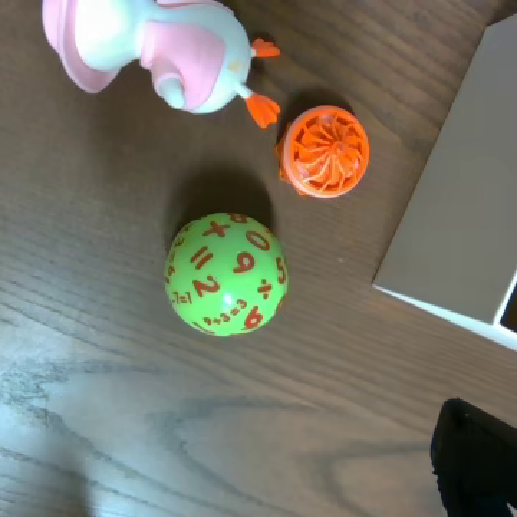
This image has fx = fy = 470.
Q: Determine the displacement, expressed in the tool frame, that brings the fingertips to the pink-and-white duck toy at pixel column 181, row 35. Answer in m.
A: left: 0.009; up: 0.071; forward: 0.172
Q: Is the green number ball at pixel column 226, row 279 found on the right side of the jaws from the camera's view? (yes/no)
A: Yes.
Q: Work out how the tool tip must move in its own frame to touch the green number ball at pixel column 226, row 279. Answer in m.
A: right: 0.012; down: 0.034; forward: 0.124
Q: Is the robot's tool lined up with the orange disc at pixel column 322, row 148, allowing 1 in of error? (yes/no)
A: No.
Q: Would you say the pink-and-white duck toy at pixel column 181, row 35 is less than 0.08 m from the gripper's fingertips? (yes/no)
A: No.
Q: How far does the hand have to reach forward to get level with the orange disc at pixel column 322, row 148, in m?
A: 0.192
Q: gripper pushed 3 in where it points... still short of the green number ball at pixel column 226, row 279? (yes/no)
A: Yes.
